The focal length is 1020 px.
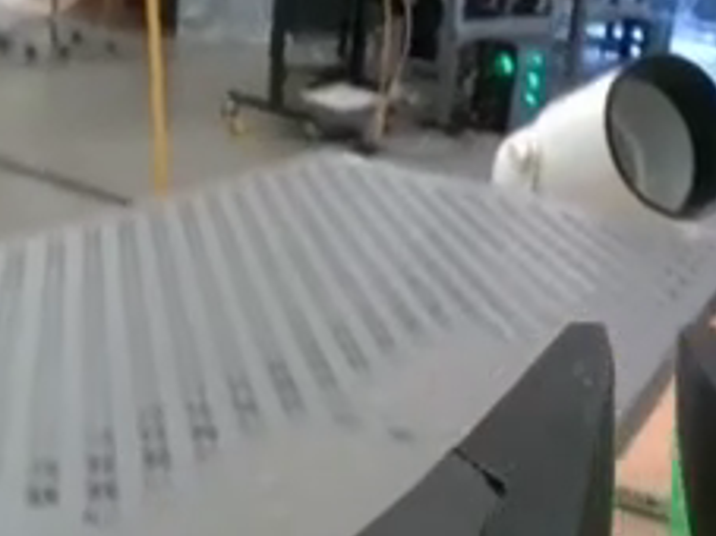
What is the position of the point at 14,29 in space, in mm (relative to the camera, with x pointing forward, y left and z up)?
(4922, 1533, 1093)

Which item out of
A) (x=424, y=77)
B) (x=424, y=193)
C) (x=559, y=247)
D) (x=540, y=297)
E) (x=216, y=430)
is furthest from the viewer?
(x=424, y=77)

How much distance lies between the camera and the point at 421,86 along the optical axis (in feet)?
13.25

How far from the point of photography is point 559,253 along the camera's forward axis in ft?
1.21

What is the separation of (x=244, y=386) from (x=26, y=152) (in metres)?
3.67

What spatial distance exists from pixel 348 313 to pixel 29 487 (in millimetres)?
111

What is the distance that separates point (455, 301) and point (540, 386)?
0.23m

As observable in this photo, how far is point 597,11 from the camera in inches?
168.61

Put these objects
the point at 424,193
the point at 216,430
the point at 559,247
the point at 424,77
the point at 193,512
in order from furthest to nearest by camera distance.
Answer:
the point at 424,77
the point at 424,193
the point at 559,247
the point at 216,430
the point at 193,512

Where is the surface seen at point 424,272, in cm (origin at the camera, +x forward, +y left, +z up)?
(34.2, -2.3, -0.1)

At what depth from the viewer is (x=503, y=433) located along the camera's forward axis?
79 millimetres

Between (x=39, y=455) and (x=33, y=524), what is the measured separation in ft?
0.08

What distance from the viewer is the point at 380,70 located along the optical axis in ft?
12.97

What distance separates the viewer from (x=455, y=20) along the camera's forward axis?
3.77 metres

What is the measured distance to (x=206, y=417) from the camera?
244mm

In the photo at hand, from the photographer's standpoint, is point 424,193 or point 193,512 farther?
point 424,193

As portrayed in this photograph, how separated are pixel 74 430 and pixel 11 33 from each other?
504.1 centimetres

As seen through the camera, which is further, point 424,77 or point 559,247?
point 424,77

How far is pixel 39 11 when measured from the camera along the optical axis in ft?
16.25

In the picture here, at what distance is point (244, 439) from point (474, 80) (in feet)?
13.27

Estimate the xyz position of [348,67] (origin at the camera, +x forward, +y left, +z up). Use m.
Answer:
(4.010, 0.029, 0.781)

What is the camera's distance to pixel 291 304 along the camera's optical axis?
1.027 ft

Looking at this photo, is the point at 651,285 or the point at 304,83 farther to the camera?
the point at 304,83
